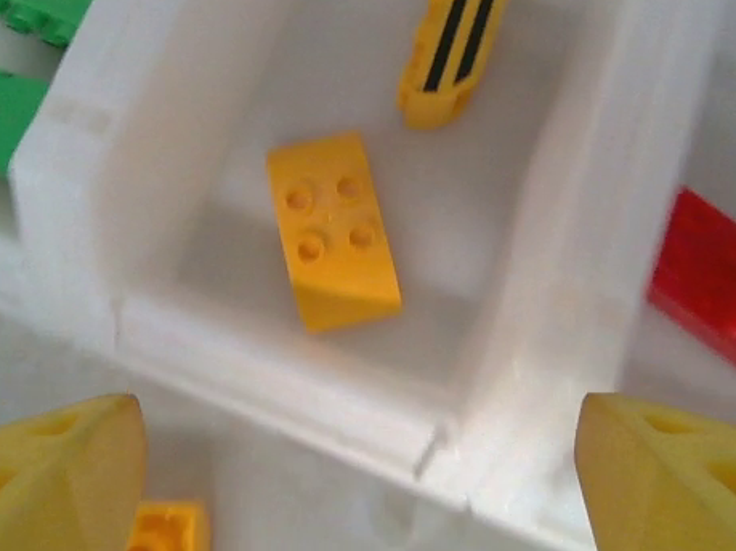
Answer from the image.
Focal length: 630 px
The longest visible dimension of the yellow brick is 0.06 metres.
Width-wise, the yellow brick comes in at 0.03 metres.
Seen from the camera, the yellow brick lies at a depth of 0.19 metres.
